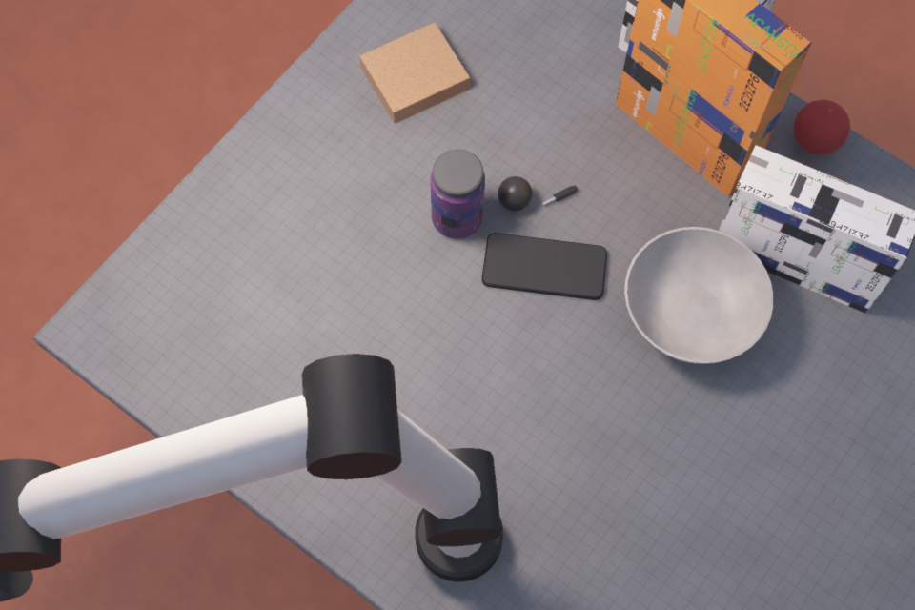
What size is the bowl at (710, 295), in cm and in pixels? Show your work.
True size ≈ 17.1 cm
Endpoints: (625, 295), (772, 295)
Apparent size = 772 - 625 = 147 px
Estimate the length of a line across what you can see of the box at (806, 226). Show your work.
True size ≈ 19.8 cm
Endpoints: (733, 195), (899, 266)
Apparent size = √((899 - 733)² + (266 - 195)²) = 181 px
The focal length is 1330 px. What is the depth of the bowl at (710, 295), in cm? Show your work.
Distance = focal length · true size / apparent size = 1330 · 17.1 / 147 = 154.7 cm
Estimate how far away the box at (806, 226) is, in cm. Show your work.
Distance = focal length · true size / apparent size = 1330 · 19.8 / 181 = 145.5 cm
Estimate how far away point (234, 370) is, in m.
1.567
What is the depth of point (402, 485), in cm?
115.5
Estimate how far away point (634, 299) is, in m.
1.574
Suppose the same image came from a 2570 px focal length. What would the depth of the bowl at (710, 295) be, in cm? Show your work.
Distance = focal length · true size / apparent size = 2570 · 17.1 / 147 = 299.0 cm
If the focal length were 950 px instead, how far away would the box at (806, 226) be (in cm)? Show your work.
Distance = focal length · true size / apparent size = 950 · 19.8 / 181 = 103.9 cm
